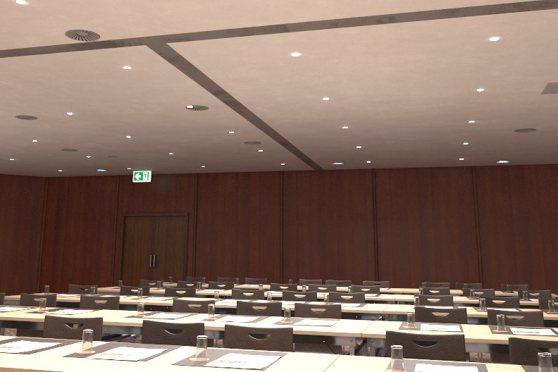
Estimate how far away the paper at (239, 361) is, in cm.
314.0
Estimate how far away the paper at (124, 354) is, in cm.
332.5
